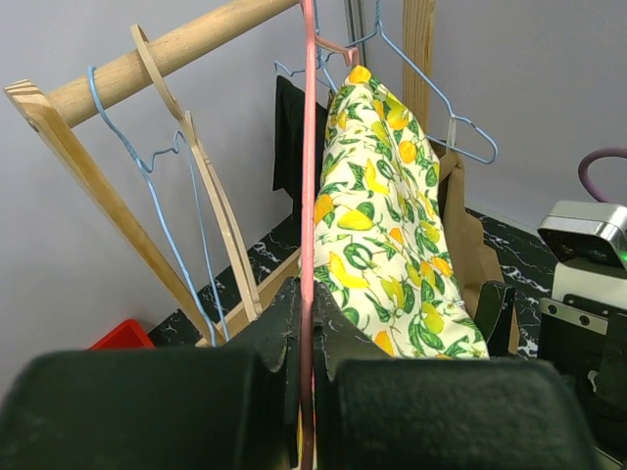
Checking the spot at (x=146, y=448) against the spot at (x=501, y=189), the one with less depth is the spot at (x=146, y=448).
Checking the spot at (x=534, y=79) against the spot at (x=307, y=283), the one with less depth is the spot at (x=307, y=283).
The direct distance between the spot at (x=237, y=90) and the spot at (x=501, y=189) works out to 60 centimeters.
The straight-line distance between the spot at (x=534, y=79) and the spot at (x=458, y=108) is 16 centimeters.
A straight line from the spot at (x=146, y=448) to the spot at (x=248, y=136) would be 80 centimeters long.
